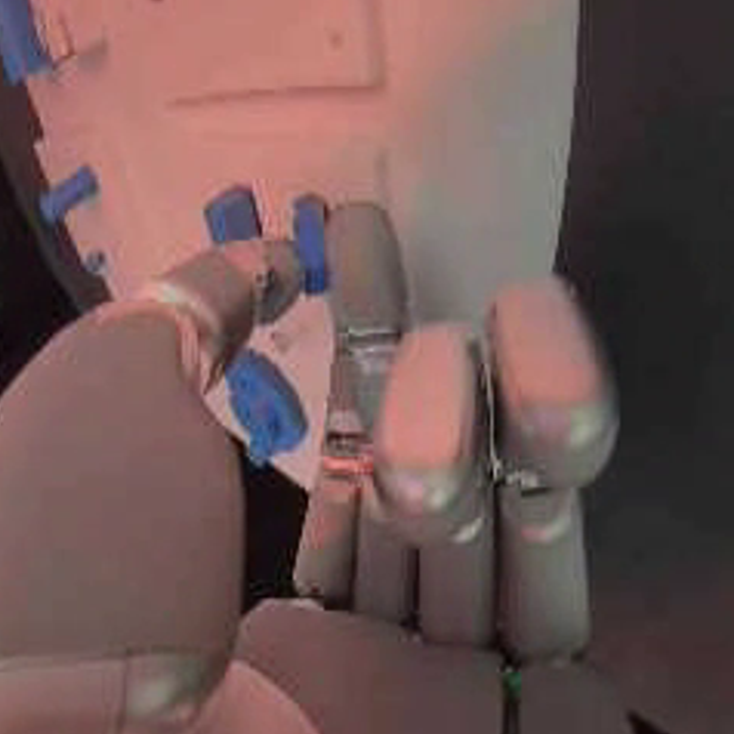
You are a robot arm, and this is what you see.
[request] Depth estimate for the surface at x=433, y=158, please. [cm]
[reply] 12.5 cm
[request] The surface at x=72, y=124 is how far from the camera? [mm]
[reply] 216 mm
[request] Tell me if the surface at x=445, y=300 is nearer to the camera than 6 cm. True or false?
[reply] false
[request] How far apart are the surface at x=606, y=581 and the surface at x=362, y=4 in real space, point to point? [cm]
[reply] 22.0 cm
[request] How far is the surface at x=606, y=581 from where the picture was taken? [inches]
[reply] 7.3 in
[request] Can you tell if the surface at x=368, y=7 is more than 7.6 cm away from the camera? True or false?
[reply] true
